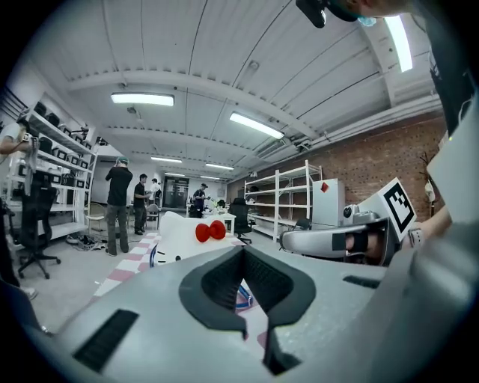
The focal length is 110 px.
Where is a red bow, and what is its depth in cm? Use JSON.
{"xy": [217, 230], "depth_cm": 35.0}
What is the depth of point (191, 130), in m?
2.866
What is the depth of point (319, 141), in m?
2.268
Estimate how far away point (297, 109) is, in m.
1.919
